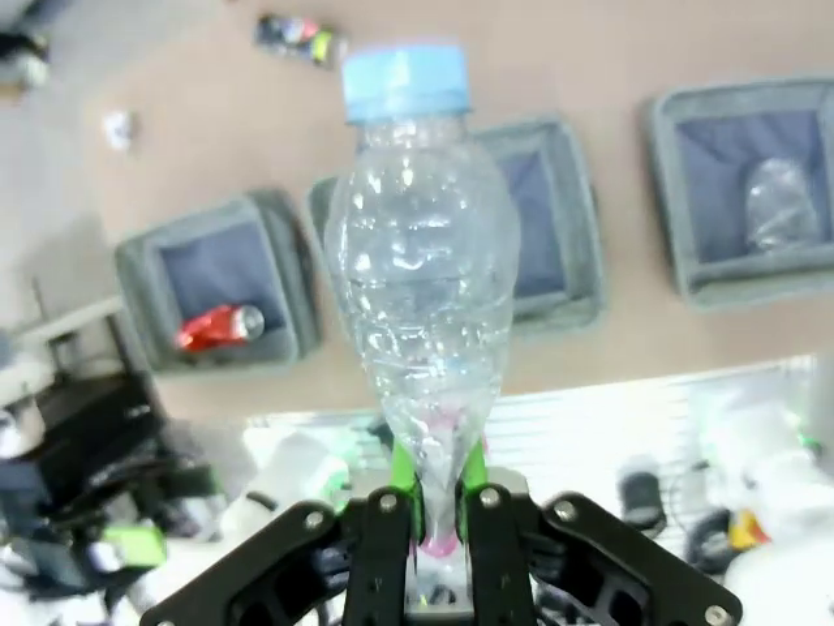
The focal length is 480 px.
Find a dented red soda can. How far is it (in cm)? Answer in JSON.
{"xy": [230, 325], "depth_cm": 61.8}
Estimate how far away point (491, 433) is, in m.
0.779
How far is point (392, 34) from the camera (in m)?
0.485
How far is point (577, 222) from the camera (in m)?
0.495
